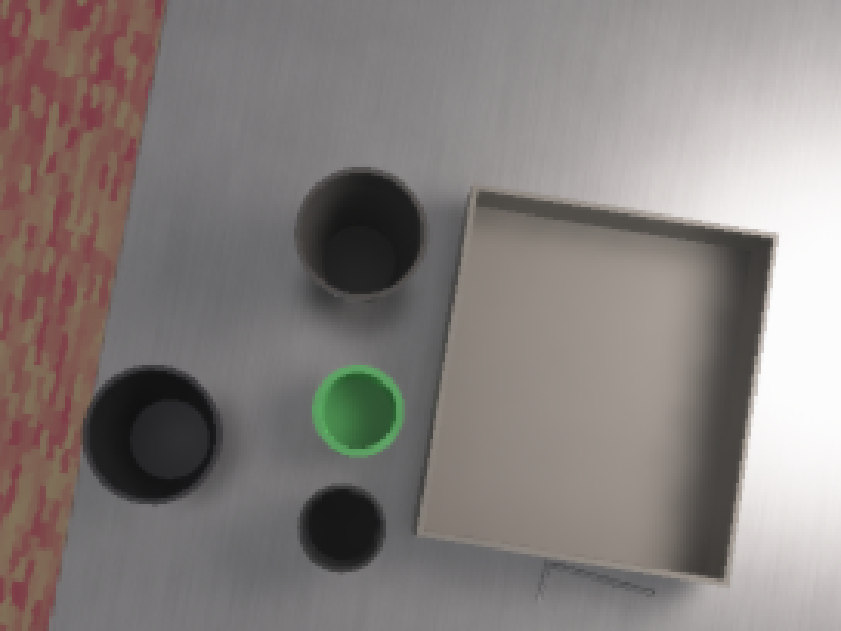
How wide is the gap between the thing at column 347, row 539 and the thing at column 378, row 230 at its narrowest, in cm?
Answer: 9.9
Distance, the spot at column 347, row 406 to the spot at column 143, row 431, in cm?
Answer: 11.9
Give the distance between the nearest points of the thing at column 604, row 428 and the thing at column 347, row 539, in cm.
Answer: 1.7
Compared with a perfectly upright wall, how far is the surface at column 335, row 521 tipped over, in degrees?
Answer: 90
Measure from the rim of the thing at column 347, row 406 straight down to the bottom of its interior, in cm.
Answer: 2.9
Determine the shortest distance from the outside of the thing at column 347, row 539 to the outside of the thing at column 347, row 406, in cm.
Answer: 1.6
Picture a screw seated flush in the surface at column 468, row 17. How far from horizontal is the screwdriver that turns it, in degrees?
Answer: 90
